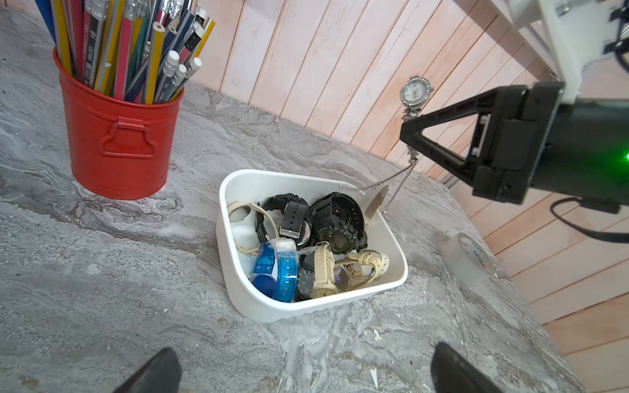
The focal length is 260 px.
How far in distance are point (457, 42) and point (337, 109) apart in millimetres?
282

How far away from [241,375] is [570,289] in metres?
0.75

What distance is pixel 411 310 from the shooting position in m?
0.39

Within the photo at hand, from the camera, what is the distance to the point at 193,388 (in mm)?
198

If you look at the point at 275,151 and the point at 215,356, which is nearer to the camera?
the point at 215,356

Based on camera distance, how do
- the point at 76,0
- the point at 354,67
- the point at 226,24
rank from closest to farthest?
the point at 76,0 → the point at 226,24 → the point at 354,67

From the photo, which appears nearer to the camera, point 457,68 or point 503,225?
point 457,68

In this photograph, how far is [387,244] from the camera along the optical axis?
1.193 feet

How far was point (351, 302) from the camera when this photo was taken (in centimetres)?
33.8

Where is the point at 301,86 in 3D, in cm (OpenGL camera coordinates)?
(-3.0, 21.9, -56.2)

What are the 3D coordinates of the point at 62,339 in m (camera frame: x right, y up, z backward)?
(-0.187, -0.099, -0.177)

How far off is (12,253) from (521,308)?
81.3cm

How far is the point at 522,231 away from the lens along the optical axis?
0.69 m

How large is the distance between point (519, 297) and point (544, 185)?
0.60 m

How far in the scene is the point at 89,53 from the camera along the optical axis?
17.4 cm

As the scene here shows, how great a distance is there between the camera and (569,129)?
15.1 centimetres

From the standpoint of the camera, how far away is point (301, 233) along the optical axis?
0.27 metres

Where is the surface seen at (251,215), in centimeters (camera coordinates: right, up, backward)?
(-8.4, -2.4, -33.3)

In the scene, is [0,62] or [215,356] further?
[0,62]

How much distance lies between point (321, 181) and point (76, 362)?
0.29 meters

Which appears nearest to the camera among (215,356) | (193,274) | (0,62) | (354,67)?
(215,356)

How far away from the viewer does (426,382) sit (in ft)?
1.04

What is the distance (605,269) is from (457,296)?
0.37m
